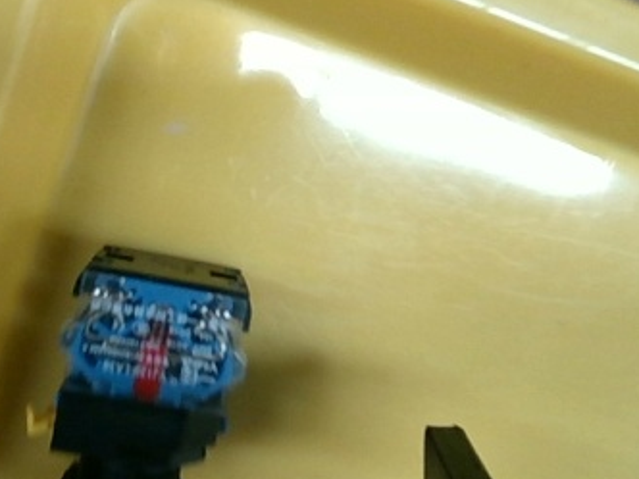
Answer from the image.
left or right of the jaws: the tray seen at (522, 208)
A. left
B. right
B.
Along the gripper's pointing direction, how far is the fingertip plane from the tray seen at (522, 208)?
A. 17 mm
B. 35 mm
A.
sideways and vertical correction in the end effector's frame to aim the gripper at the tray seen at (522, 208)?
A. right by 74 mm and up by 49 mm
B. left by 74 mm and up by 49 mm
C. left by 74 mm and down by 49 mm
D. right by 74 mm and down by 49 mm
A.
